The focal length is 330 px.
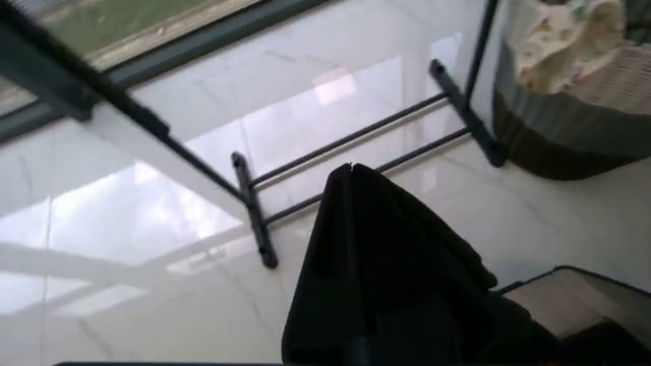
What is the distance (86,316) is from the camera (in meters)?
1.030

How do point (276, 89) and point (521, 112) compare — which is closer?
point (521, 112)

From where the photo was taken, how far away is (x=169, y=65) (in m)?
1.307

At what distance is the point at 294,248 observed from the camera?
975mm

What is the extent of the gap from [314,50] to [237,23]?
1.061 feet

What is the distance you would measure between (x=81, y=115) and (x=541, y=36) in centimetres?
148.3

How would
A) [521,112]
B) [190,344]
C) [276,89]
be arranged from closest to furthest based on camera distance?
1. [521,112]
2. [190,344]
3. [276,89]

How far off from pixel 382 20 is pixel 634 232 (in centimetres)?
99.4

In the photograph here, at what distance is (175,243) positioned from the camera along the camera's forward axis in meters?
1.060

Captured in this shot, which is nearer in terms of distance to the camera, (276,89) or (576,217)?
(576,217)

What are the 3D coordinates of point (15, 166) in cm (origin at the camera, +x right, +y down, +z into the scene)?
(-124.8, -8.0, 133.8)

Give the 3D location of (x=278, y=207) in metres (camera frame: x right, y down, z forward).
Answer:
(-0.134, 0.071, 1.035)

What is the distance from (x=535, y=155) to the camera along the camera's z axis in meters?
0.821

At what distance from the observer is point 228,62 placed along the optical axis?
51.15 inches

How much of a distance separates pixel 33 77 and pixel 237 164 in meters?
0.758

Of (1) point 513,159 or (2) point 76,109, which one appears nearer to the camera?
(1) point 513,159

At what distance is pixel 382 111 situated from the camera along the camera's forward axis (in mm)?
1078

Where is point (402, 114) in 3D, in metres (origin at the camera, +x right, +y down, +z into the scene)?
(0.257, -0.225, 1.040)

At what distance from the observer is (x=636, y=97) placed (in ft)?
1.838

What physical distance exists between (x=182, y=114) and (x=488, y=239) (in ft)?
3.698

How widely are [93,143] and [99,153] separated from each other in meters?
0.059

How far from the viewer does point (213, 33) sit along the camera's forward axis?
4.179 feet

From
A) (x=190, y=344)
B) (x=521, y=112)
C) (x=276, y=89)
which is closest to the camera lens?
(x=521, y=112)
